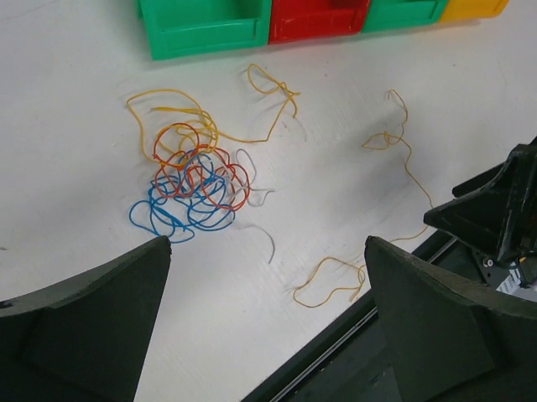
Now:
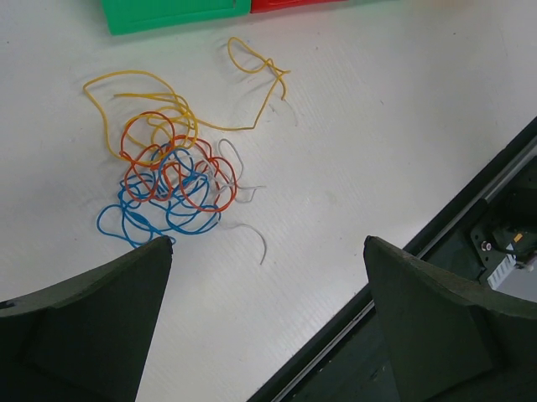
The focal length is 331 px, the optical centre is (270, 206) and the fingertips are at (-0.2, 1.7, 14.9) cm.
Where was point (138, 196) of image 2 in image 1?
[165, 193]
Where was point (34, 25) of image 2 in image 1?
[93, 52]
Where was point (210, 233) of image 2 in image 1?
[225, 231]
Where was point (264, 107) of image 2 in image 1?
[276, 123]
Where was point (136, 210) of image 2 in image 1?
[162, 207]
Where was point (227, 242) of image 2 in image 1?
[240, 240]
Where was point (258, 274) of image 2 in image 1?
[267, 272]
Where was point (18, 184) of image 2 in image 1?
[68, 180]
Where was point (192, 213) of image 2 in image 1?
[211, 210]
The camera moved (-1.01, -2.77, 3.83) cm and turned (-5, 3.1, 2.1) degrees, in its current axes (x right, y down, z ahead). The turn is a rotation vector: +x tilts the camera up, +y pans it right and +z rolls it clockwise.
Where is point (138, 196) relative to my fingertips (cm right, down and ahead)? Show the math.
Match in image 1: (165, 193)
Lens distortion: small
With the camera's turn undone = (165, 193) rotated by (5, -3.1, -2.1) degrees = (143, 168)
Disparity in y = 168 − 196 = -28 px
Pixels from centre = 168 − 206 = -38 px
Depth = (focal length × move down − pixels from centre × move ahead) / disparity = (331 × (-2.77) − (-38) × 3.83) / (-28) = (-916.87 − (-145.54)) / (-28) = -771.33 / (-28) = 27.5 cm
Right of the camera = (x − centre x) × depth / focal length = (138 − 270) × 27.5 / 331 = -11.0 cm
Down from the camera = (y − centre y) × depth / focal length = (196 − 206) × 27.5 / 331 = -0.8 cm
Offset = (right, down, depth) − fingertips = (-11.0, -0.8, 27.5) − (-0.2, 1.7, 14.9) = (-10.8, -2.5, 12.6) cm
Is that point where the fingertips would close? no
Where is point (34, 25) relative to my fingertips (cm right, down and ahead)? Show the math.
Match in image 1: (93, 52)
Lens distortion: small
With the camera's turn undone = (93, 52) rotated by (5, -3.1, -2.1) degrees = (54, 17)
Disparity in x = 54 − 34 = 20 px
Pixels from centre = 54 − 270 = -216 px
Depth = (focal length × move right − pixels from centre × move ahead) / disparity = (331 × (-1.01) − (-216) × 3.83) / 20 = (-334.31 − (-827.28)) / 20 = 492.97 / 20 = 24.6 cm
Right of the camera ≈ -17.8 cm
Down from the camera ≈ -13.7 cm
Offset = (right, down, depth) − fingertips = (-17.8, -13.7, 24.6) − (-0.2, 1.7, 14.9) = (-17.6, -15.4, 9.7) cm
Is that point where the fingertips would close? no
